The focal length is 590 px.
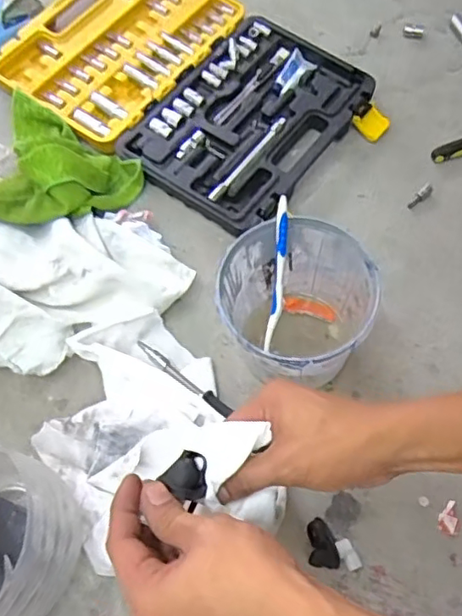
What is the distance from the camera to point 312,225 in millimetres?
547

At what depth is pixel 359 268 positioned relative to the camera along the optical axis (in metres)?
0.540

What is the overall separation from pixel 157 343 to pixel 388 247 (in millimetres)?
279

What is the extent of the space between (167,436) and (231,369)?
111mm

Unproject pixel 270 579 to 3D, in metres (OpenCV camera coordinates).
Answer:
(0.020, 0.140, 0.288)

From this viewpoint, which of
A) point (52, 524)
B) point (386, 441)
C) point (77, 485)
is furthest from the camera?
point (77, 485)

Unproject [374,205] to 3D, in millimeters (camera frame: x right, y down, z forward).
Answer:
(168, -117, 691)

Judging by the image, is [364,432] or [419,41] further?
[419,41]

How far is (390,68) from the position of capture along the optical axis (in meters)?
0.794

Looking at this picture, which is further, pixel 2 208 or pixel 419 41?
pixel 419 41

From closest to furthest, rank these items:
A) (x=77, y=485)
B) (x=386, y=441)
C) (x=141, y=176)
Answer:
(x=386, y=441) → (x=77, y=485) → (x=141, y=176)

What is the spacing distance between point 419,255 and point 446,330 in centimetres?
9.8

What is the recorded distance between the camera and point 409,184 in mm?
706

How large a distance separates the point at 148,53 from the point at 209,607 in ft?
2.255

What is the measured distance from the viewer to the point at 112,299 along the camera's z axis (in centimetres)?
61.2

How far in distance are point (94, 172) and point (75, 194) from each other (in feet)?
0.112

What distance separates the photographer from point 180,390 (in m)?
0.571

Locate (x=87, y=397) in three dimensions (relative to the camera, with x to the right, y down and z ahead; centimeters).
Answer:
(-14.1, 9.2, 60.5)

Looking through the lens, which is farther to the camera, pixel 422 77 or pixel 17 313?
pixel 422 77

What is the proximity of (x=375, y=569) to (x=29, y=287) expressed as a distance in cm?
42.5

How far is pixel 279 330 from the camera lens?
61.8 centimetres

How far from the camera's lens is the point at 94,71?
2.551 ft

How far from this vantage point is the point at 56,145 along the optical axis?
0.633 meters
